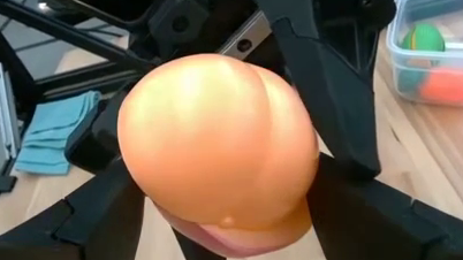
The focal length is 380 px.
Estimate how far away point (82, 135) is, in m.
0.173
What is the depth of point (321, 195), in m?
0.094
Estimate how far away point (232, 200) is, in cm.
8.2
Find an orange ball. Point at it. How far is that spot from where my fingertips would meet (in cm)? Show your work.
Where the fingertips would meet: pixel (232, 167), depth ≈ 10.9 cm
Orange ball: pixel (218, 136), depth ≈ 7.9 cm
Forward = object depth − fingertip depth = 7.9 − 10.9 = -3.0 cm
Right of the fingertips ≈ -0.6 cm
Down from the fingertips ≈ -1.2 cm
Total distance = √(forward² + right² + down²) = √((-3.0)² + (-0.6)² + (-1.2)²) = 3.3 cm
